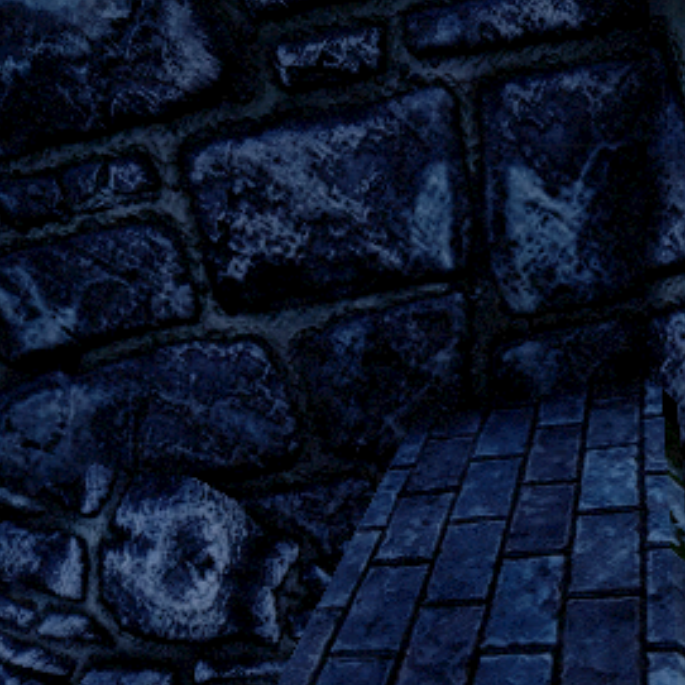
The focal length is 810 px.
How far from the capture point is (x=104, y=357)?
3015mm

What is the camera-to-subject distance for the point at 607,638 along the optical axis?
5.46 ft

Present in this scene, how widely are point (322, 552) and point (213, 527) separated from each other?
45 centimetres

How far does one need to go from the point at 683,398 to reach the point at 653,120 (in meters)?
0.91

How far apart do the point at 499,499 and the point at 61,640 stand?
1.80 m

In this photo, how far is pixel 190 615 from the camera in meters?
3.00

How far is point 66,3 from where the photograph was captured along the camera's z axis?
8.80 feet

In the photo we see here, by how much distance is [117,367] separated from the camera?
9.93 ft

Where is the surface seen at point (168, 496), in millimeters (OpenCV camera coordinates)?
(-637, 599, 3104)

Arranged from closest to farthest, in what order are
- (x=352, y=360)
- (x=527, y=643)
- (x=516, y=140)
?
(x=527, y=643), (x=516, y=140), (x=352, y=360)

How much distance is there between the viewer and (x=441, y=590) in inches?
78.7

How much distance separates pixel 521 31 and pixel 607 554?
5.22 ft

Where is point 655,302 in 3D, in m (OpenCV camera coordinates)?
(1.09, -0.13, 2.75)

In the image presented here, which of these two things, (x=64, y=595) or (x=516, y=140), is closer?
(x=516, y=140)

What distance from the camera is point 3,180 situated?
9.35 feet

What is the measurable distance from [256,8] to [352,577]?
1.66m

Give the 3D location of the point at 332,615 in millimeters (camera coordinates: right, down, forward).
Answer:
(-26, 710, 2022)

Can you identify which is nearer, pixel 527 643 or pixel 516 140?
pixel 527 643

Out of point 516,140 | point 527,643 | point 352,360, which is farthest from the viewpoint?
point 352,360

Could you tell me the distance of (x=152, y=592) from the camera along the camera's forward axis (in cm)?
299

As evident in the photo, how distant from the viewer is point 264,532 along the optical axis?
3.17m

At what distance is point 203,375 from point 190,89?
0.91 meters
